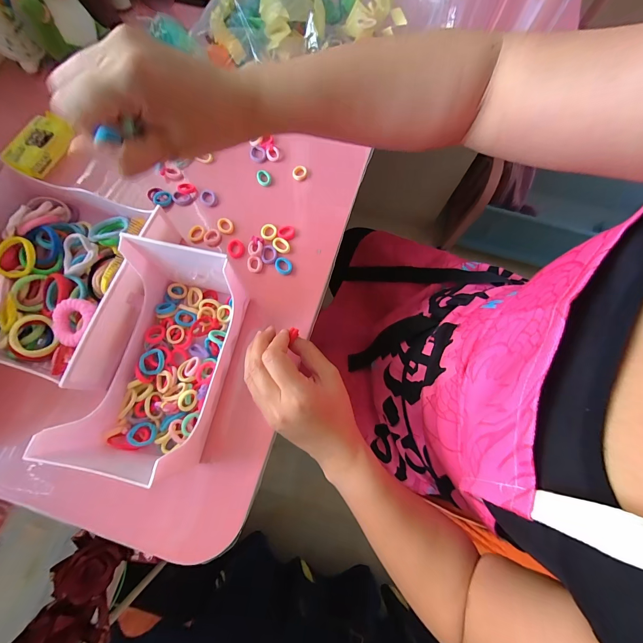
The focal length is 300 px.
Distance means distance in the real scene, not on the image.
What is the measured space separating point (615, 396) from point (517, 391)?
47 millimetres

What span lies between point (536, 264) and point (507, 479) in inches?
46.18

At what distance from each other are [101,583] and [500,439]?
0.460 meters

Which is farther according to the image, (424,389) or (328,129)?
(424,389)

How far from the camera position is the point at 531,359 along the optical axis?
0.667 feet

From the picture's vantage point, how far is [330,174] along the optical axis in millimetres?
391

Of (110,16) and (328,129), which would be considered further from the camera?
(110,16)

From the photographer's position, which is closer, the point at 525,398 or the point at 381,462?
the point at 525,398

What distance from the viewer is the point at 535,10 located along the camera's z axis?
1.758 feet

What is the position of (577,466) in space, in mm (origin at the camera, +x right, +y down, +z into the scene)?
(136, 77, 162)

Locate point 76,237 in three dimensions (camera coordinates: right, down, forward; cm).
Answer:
(-25.7, -8.9, 32.0)

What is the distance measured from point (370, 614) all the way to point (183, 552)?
576mm

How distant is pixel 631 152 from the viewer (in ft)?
0.646

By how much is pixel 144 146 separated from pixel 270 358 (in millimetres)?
168

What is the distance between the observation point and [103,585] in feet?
1.155

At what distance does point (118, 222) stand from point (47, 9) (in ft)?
0.933

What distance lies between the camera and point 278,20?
0.396 metres

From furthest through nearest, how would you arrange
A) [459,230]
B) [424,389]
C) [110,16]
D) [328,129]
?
[459,230] > [110,16] > [424,389] > [328,129]

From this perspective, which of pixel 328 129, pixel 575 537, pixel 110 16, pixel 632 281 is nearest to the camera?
pixel 575 537

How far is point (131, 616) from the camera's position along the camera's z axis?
48.1 cm

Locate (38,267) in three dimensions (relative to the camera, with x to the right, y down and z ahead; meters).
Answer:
(-0.297, -0.057, 0.319)

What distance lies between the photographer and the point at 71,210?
1.163ft

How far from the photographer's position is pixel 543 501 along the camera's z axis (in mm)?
168
